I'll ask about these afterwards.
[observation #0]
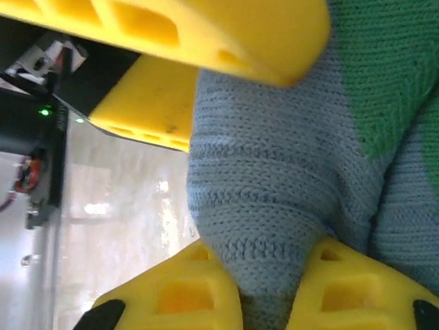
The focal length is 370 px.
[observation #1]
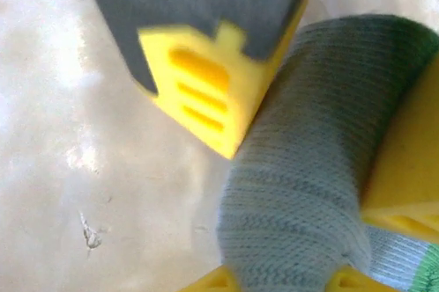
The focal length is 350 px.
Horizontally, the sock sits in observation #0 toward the right.
